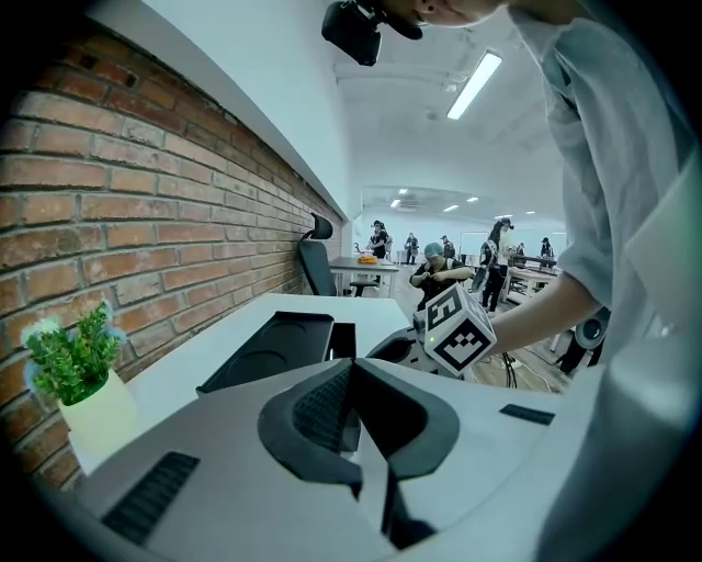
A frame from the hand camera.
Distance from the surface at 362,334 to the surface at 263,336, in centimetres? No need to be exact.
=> 26 centimetres
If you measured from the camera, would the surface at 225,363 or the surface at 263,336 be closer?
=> the surface at 225,363
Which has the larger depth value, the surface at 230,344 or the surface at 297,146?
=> the surface at 297,146
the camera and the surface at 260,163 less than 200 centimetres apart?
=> yes
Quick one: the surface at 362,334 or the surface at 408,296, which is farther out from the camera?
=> the surface at 408,296
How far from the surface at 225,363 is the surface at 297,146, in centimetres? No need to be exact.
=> 92 centimetres
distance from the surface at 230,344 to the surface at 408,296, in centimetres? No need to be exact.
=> 325 centimetres
